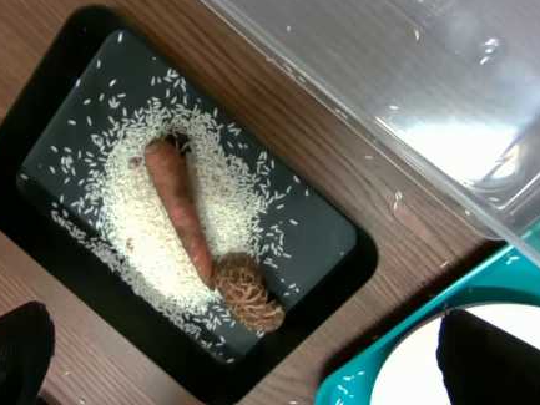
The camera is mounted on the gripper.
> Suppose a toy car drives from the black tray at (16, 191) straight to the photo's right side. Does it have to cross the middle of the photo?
yes
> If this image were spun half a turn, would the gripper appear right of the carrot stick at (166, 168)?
no
